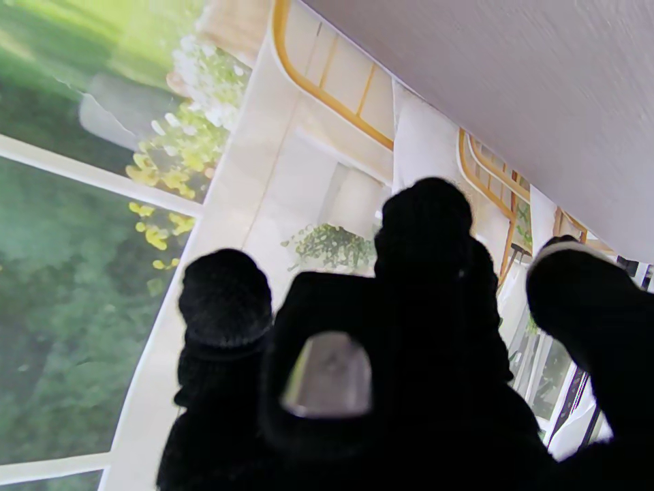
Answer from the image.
How far into the scene is the point at <633, 29>, counting from the camera?
Options: 50 mm | 195 mm | 98 mm
195 mm
Need to know how much deeper the point at <507, 230> is than the point at <553, 99>.
Options: 296 mm | 62 mm | 135 mm | 28 mm
296 mm
camera to the point at <7, 307> distance pls
Options: 581 mm | 269 mm | 124 mm
269 mm
dist the point at <507, 230> to the point at <78, 269>?
Options: 567 mm | 277 mm
567 mm
Where along the depth axis is the point at <197, 153>, counting from the camera?
Options: 587 mm | 171 mm | 316 mm
316 mm
